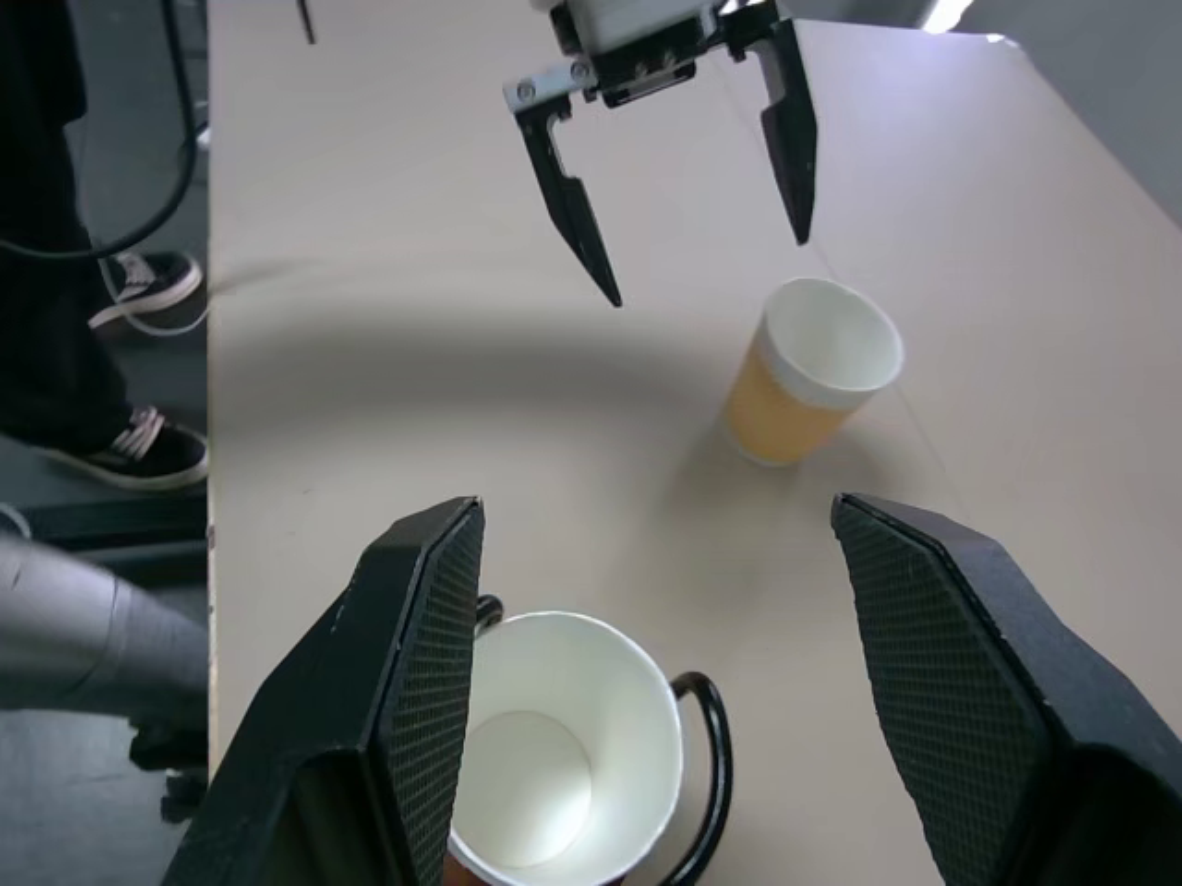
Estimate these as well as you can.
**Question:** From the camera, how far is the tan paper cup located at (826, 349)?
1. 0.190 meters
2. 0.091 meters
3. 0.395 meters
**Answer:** 3

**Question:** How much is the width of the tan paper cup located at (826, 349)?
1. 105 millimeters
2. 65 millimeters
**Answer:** 2

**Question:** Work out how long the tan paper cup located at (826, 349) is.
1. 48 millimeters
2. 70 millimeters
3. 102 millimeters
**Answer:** 3

